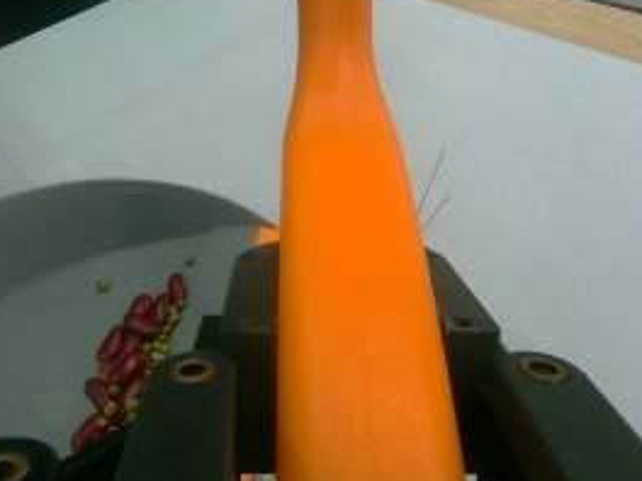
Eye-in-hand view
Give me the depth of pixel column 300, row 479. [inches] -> Approximately 2.5 in
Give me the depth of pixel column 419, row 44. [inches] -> Approximately 13.7 in
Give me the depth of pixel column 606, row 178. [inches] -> Approximately 10.0 in
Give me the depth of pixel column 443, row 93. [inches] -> Approximately 12.2 in
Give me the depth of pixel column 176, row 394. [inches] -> Approximately 2.6 in
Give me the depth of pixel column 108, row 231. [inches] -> Approximately 9.3 in
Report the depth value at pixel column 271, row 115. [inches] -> Approximately 12.2 in
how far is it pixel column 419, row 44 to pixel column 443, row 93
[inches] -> Approximately 2.3 in
